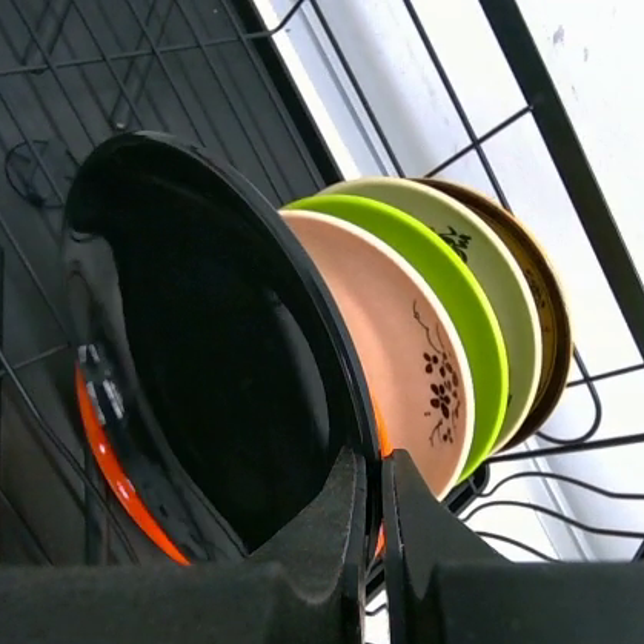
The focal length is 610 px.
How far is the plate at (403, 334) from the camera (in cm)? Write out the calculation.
True size ≈ 10.9 cm
Edges: (346, 222), (461, 471)
Size in pixels = √((461 − 346)² + (471 − 222)²) = 274 px
Depth = focal length × true size ÷ size in pixels = 610 × 10.9 ÷ 274 = 24.3 cm
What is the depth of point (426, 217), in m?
0.26
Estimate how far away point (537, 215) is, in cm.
43.9
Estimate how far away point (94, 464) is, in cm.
27.9
